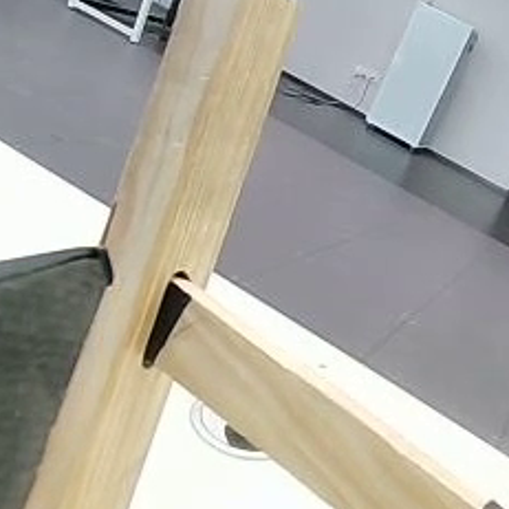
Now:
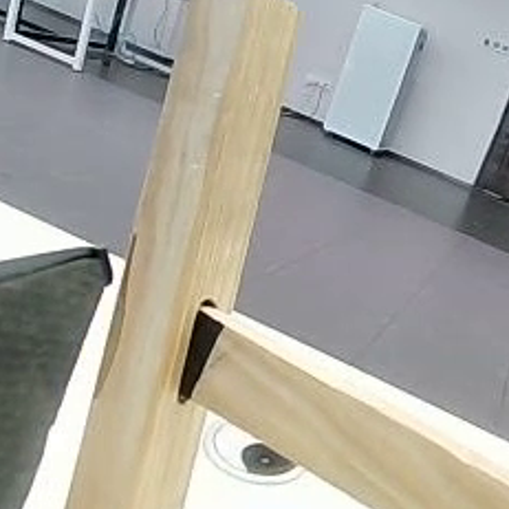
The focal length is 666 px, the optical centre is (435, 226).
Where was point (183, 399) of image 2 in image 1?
[148, 365]
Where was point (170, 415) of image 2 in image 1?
[134, 378]
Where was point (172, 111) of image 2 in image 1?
[162, 89]
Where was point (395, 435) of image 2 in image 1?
[337, 419]
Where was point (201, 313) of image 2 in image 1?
[172, 284]
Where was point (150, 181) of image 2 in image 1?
[134, 154]
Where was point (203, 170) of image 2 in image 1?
[184, 148]
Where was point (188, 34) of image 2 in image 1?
[182, 17]
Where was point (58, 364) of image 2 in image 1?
on the gripper
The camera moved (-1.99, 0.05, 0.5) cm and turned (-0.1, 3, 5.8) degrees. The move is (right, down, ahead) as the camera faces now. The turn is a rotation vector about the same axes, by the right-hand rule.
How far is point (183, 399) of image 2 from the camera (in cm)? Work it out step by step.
Same point in image 1: (148, 365)
Lens distortion: small
With the camera's turn undone = (148, 365) rotated by (0.1, -3, -5.8) degrees = (122, 398)
Parallax in x = 122 − 183 = -61 px
Pixels from centre = 122 − 435 = -313 px
Depth = (focal length × move right − pixels from centre × move ahead) ÷ parallax = (666 × (-1.99) − (-313) × 0.5) ÷ (-61) = (-1325.34 − (-156.5)) ÷ (-61) = -1168.84 ÷ (-61) = 19.2 cm
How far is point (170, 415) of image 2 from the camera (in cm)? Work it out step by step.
Same point in image 1: (134, 378)
Lens distortion: small
With the camera's turn undone = (134, 378) rotated by (0.1, -3, -5.8) degrees = (109, 413)
Parallax in x = 109 − 170 = -61 px
Pixels from centre = 109 − 435 = -326 px
Depth = (focal length × move right − pixels from centre × move ahead) ÷ parallax = (666 × (-1.99) − (-326) × 0.5) ÷ (-61) = (-1325.34 − (-163)) ÷ (-61) = -1162.34 ÷ (-61) = 19.1 cm
